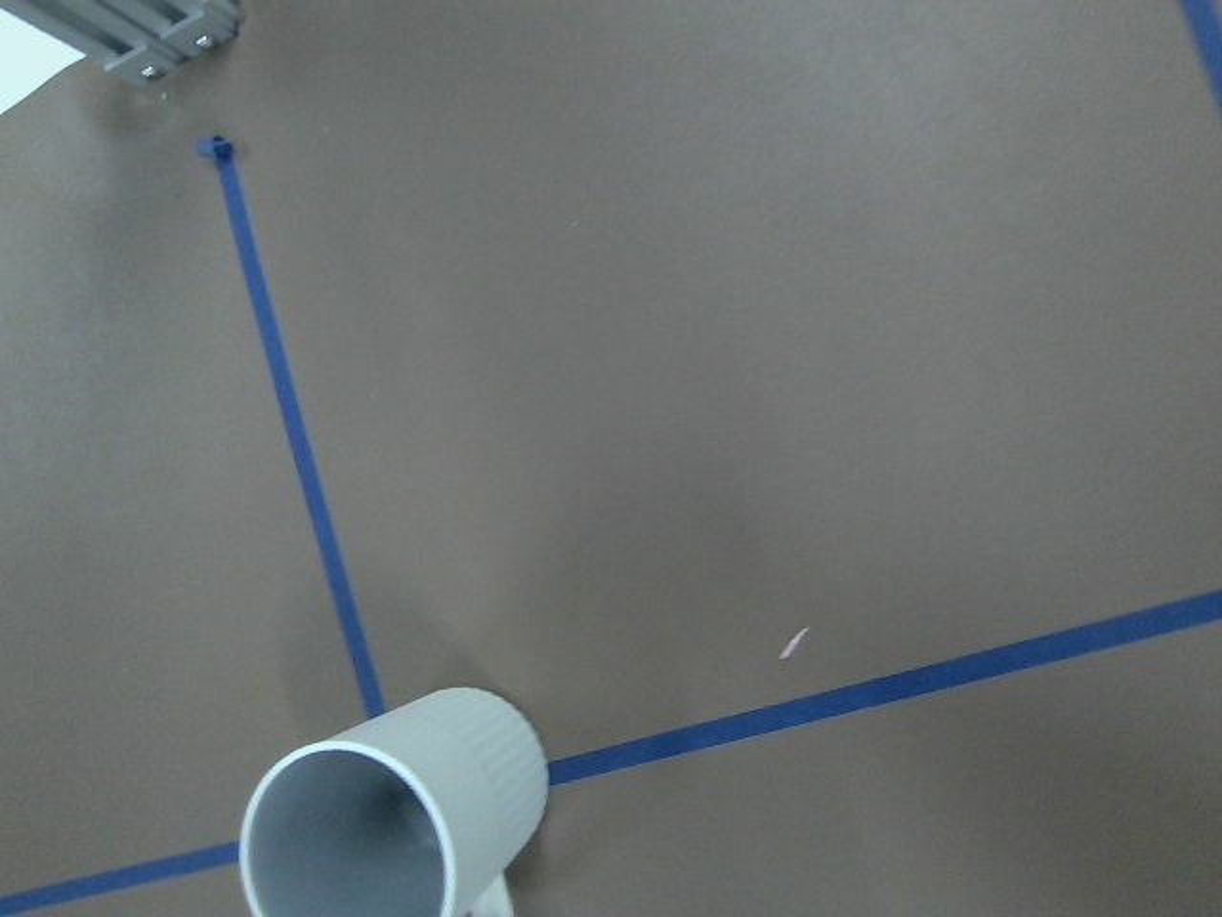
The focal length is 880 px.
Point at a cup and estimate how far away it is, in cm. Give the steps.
Pixel: (401, 816)
Edges: (249, 802), (545, 802)
Size in the image = 545 - 249 = 296 px
Real size ≈ 11.8 cm
Depth = focal length * real size / size in the image = 880 * 11.8 / 296 = 35.1 cm
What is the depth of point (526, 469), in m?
0.39
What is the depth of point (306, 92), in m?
0.42
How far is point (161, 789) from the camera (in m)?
0.44
